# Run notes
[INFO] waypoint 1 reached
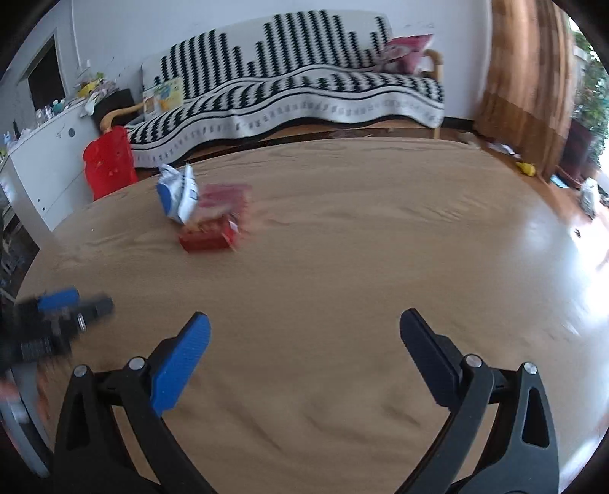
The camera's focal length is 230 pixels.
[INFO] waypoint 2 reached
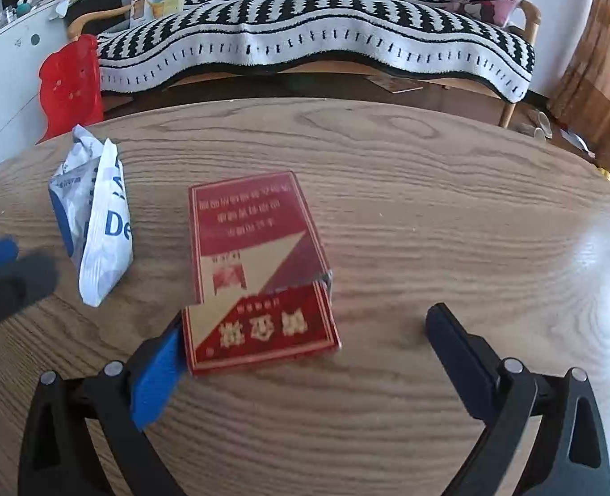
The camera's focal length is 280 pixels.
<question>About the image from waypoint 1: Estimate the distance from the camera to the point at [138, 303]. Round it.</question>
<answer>0.18 m</answer>
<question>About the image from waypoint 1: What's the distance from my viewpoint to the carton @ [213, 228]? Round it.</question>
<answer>0.20 m</answer>
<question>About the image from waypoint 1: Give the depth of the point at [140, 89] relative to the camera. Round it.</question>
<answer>1.06 m</answer>
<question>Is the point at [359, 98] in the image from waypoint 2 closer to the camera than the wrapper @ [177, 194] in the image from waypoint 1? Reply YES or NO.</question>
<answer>NO</answer>
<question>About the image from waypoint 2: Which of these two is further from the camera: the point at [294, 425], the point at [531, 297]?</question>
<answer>the point at [531, 297]</answer>
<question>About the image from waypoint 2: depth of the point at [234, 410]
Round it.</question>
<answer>0.10 m</answer>
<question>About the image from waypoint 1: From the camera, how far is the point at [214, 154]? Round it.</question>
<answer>0.87 m</answer>
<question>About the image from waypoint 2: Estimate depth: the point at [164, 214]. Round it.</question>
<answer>0.15 m</answer>
